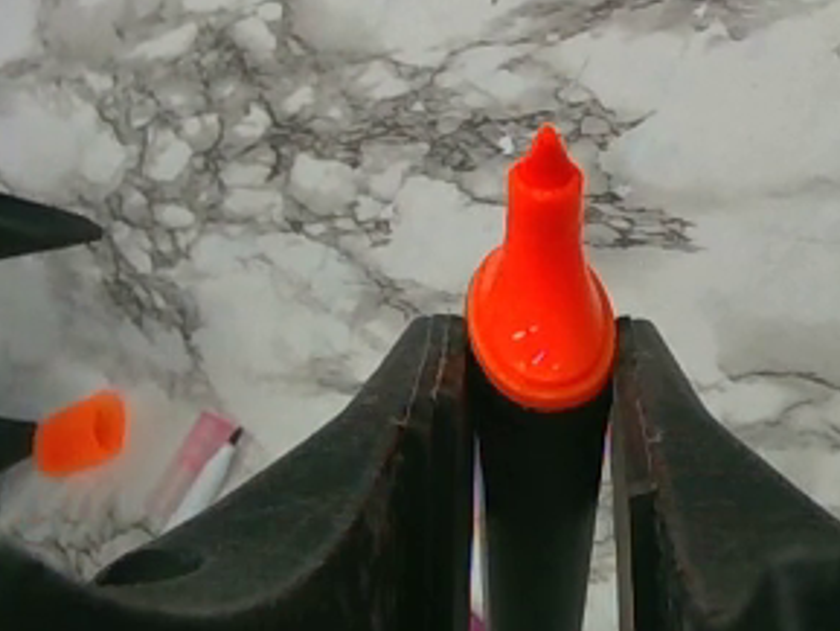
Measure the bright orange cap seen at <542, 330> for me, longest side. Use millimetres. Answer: about 26 millimeters
